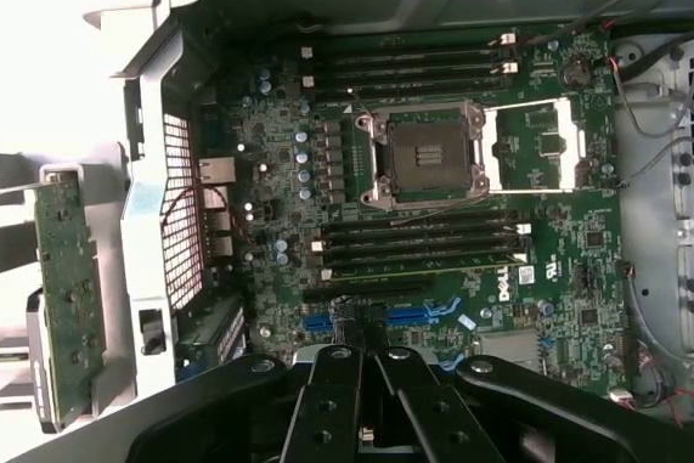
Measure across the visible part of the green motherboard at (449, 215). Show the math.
Real size: about 28.4 cm
Edge pixels: (238, 227), (618, 207)
Size in pixels = sqrt((618 - 238)^2 + (227 - 207)^2) = 381 px
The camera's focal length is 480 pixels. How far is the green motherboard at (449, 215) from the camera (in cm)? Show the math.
Depth = focal length * real size / size in pixels = 480 * 28.4 / 381 = 35.8 cm
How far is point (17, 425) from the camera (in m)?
0.370
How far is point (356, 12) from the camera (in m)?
0.310
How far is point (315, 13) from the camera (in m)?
0.306
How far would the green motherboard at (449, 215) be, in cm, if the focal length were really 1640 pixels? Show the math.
Depth = focal length * real size / size in pixels = 1640 * 28.4 / 381 = 122.2 cm
